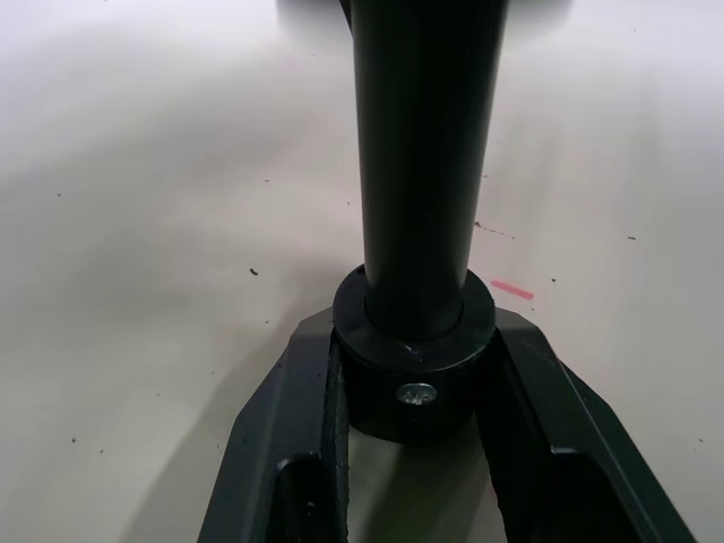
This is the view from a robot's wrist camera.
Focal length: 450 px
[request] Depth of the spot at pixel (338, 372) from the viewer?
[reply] 7.3 cm
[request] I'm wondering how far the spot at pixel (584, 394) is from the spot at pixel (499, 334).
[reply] 1.6 cm
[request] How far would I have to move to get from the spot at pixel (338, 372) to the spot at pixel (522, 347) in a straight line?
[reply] 3.0 cm
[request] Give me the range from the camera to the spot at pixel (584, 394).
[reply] 6.6 cm
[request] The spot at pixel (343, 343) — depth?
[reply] 7.5 cm
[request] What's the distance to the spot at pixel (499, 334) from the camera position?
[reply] 7.6 cm
